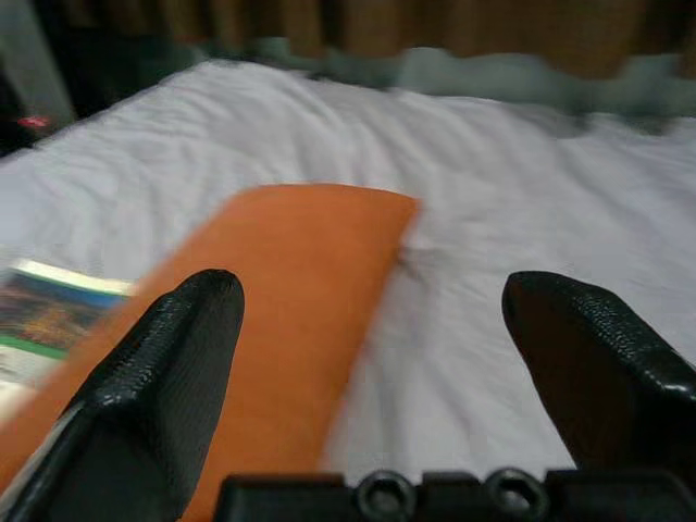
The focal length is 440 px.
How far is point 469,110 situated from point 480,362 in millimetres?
554

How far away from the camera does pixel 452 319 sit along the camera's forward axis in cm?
42.1

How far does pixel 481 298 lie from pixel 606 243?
0.18m

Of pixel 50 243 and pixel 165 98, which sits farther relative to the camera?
pixel 165 98

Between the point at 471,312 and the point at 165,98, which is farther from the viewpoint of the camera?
the point at 165,98

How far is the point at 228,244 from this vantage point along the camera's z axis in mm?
371

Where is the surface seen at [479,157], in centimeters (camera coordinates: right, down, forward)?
(19.6, -15.0, 66.2)

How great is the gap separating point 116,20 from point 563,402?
1227 mm

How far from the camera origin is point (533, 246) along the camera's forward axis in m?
0.50

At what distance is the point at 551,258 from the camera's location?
1.596ft

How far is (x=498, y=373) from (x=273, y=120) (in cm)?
59.4

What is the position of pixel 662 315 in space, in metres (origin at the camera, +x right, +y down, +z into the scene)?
(0.294, 0.055, 0.412)

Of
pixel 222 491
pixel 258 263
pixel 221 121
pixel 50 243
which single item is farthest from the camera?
pixel 221 121

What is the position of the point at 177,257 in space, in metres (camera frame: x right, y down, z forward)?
(-0.144, 0.000, 0.375)

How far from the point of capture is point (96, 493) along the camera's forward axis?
5.4 cm

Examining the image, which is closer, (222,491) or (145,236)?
(222,491)

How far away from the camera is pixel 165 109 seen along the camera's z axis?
851mm

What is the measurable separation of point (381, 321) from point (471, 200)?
0.820 feet

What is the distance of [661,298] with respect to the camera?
0.43 m

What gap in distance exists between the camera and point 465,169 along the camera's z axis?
640 mm

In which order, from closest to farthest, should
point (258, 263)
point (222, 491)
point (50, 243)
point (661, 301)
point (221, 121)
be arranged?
1. point (222, 491)
2. point (258, 263)
3. point (661, 301)
4. point (50, 243)
5. point (221, 121)

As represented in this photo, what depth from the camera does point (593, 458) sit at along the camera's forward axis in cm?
7.2

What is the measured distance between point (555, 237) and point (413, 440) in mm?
314
